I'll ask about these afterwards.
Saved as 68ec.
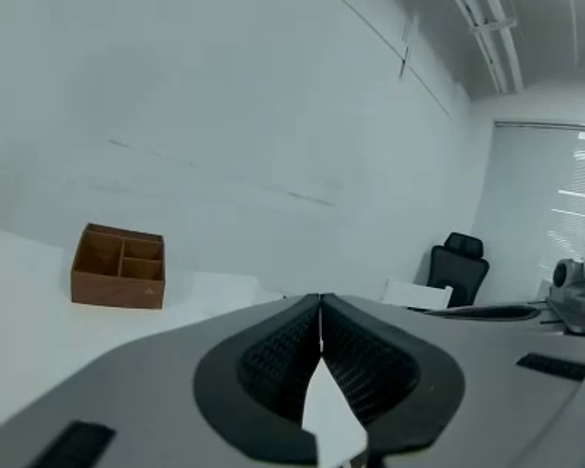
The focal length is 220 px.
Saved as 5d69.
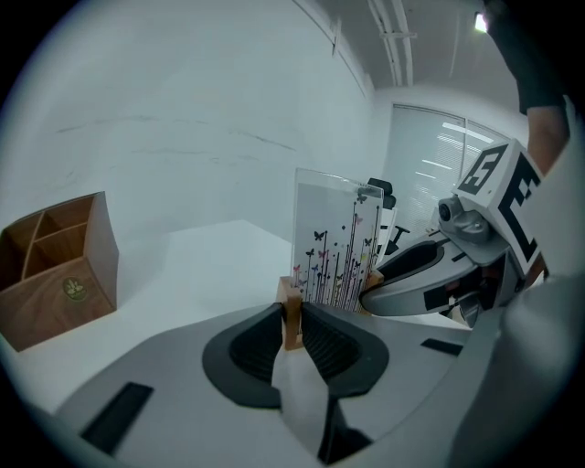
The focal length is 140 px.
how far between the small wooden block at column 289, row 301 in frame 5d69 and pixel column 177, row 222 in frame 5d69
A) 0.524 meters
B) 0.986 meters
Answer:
A
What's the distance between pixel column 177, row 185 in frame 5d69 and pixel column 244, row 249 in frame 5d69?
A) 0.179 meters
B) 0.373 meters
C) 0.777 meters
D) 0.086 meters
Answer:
B
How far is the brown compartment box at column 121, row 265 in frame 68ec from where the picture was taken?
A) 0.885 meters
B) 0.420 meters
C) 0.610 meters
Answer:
B
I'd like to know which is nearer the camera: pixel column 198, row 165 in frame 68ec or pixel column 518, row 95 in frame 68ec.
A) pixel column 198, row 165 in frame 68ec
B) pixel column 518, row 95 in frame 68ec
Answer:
A
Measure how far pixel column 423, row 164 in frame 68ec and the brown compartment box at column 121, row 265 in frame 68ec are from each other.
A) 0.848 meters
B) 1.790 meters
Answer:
B
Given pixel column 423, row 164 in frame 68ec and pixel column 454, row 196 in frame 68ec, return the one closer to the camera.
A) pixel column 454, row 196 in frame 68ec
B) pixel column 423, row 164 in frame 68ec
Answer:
B
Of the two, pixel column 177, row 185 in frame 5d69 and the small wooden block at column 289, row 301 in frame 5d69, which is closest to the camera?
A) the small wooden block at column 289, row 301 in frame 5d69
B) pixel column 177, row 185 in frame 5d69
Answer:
A
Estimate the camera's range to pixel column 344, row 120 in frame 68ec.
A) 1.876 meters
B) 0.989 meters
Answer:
B
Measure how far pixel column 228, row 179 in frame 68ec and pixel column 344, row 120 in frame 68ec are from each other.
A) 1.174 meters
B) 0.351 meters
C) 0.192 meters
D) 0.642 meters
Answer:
D
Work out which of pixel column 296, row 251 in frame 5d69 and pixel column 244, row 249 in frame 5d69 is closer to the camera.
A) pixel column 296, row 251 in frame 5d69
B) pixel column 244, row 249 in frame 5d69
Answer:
A
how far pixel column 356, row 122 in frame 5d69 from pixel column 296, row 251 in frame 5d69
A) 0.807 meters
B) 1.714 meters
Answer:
B
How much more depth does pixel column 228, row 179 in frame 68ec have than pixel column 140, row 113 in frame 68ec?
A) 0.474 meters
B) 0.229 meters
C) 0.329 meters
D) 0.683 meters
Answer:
B
